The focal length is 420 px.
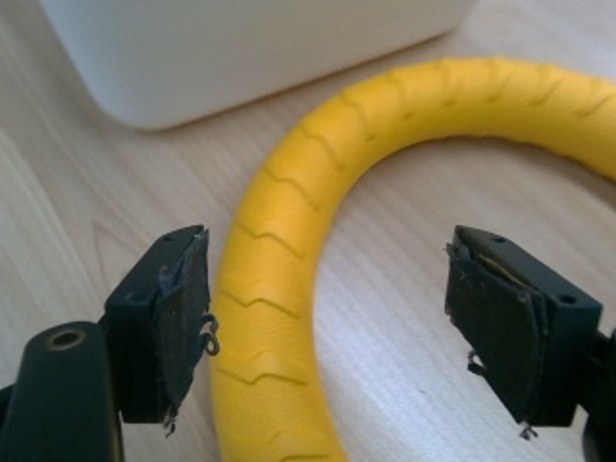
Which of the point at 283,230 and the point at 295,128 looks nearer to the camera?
the point at 283,230

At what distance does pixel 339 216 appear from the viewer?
21.6 centimetres

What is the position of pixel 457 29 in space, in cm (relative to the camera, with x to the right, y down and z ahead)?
(10.0, -13.5, 28.3)

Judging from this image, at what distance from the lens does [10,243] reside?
193 mm

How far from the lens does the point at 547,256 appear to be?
21.7cm

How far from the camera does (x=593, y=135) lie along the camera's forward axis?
8.61 inches

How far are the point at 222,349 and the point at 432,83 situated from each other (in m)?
0.158

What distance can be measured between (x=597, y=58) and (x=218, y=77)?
25.5 cm

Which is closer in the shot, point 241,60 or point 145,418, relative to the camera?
point 145,418

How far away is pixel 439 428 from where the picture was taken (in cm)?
17.8

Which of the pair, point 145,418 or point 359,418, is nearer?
point 145,418

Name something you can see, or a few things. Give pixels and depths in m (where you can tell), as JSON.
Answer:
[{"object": "ring", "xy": [289, 280]}, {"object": "tub", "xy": [251, 49], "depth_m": 0.194}]

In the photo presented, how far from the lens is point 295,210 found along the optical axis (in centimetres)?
17.0

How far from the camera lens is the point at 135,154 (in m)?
0.219

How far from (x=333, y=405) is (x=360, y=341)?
3.0cm

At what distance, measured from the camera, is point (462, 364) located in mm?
190

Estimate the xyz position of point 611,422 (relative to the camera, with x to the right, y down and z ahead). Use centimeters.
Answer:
(4.6, 2.9, 6.5)

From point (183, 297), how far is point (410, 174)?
0.575ft
